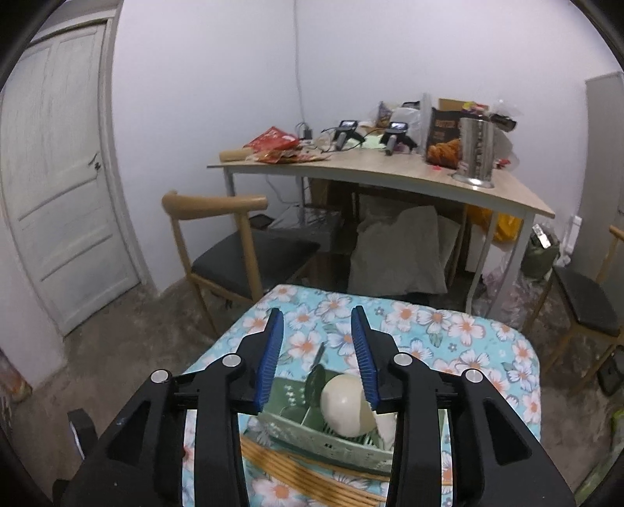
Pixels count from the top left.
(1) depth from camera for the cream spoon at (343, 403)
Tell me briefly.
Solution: Looking through the camera, the cream spoon at (343, 403) is about 6.3 inches away.
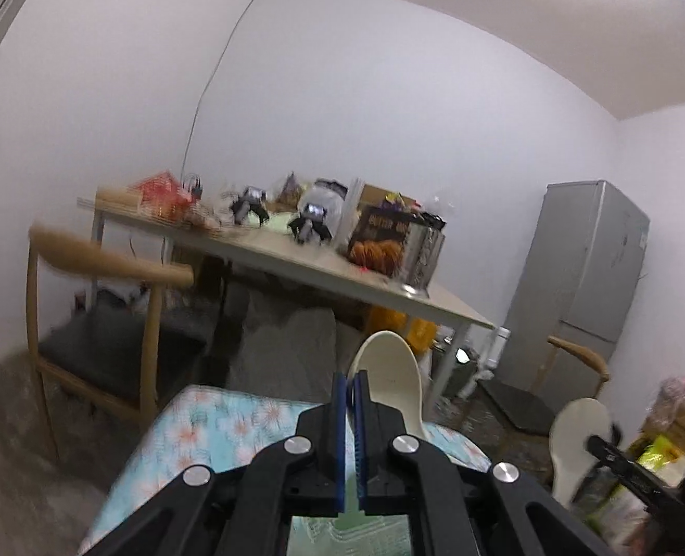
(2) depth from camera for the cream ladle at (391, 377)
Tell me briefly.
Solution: Looking through the camera, the cream ladle at (391, 377) is about 6.0 inches away.
